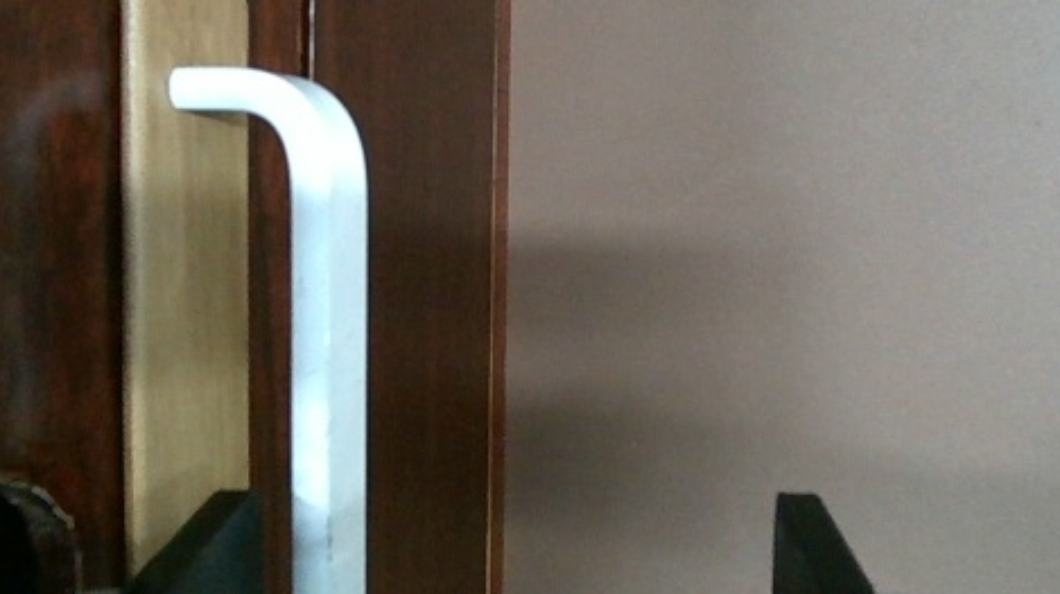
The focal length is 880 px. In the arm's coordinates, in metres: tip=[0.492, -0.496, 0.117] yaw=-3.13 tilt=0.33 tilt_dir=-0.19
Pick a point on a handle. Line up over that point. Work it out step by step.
Handle: at (328, 400)
Going straight down, the gripper lands at: (668, 389)
Gap right in the image: about -0.023 m
Gap up in the image: about 0.031 m
Image right, in the arm's axes = (cos(yaw), sin(yaw)) = (cos(-3.13), sin(-3.13)) = (-1.000, -0.012)
Image up, in the arm's axes = (-sin(yaw), cos(yaw)) = (0.012, -1.000)
Move = gap right * image right + gap up * image up = -0.023 * (-1.000, -0.012) + 0.031 * (0.012, -1.000) = (0.023, -0.031) m
New position = tip + move = (0.492, -0.496) + (0.023, -0.031) = (0.515, -0.527) m
Length of the move = sqrt(0.023^2 + (-0.031)^2) = 0.039 m
Lined up to begin with (within 0.02 m)? 0.039 >= 0.02, so no
